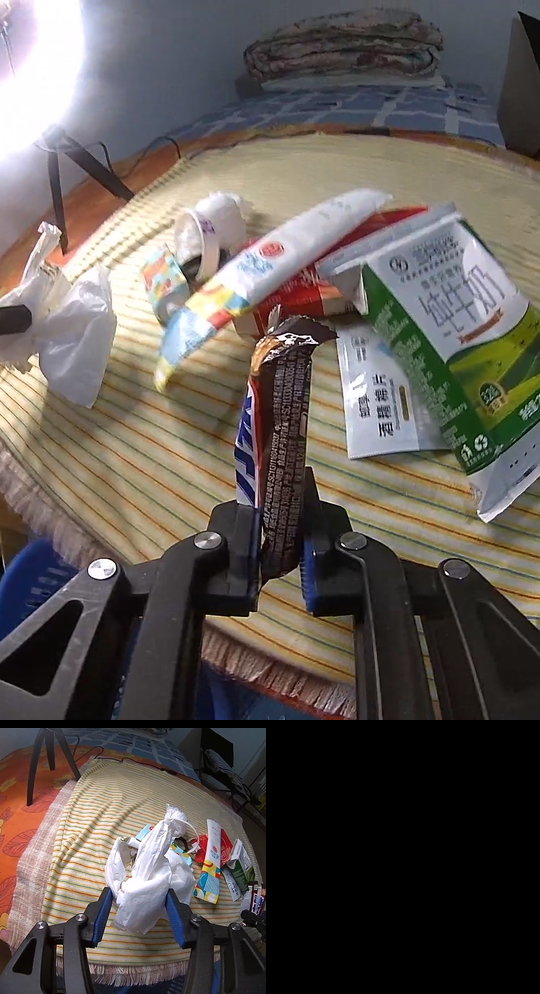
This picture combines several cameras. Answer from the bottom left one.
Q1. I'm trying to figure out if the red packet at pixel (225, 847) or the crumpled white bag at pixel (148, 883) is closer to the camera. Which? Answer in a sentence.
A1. Between the red packet at pixel (225, 847) and the crumpled white bag at pixel (148, 883), the one closer to the camera is the crumpled white bag.

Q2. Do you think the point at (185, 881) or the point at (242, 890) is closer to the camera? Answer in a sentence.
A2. The nearer to the camera, of the point at (185, 881) and the point at (242, 890), is the point at (185, 881).

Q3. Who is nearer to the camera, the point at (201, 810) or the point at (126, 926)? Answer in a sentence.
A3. Between the point at (201, 810) and the point at (126, 926), the one that comes first in depth is the point at (126, 926).

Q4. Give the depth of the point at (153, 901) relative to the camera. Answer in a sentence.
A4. Judging by eye, the point at (153, 901) is 104 mm from the camera.

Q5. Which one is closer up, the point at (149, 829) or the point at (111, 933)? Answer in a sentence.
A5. Of the point at (149, 829) and the point at (111, 933), the shallower in depth is the point at (111, 933).

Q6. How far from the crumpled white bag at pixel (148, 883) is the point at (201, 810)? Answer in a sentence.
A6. In the real scene, the point at (201, 810) and the crumpled white bag at pixel (148, 883) are separated by 340 mm, point to point.

